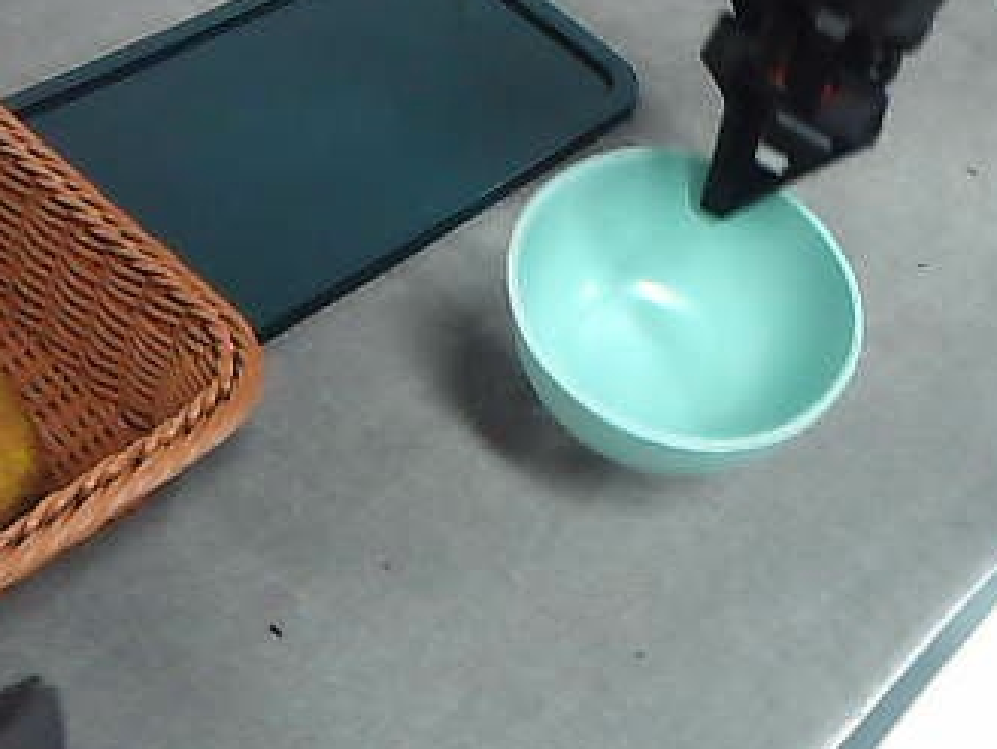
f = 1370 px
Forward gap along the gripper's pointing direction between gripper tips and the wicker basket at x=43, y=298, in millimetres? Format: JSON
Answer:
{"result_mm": 364}
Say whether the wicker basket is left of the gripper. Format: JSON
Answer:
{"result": true}
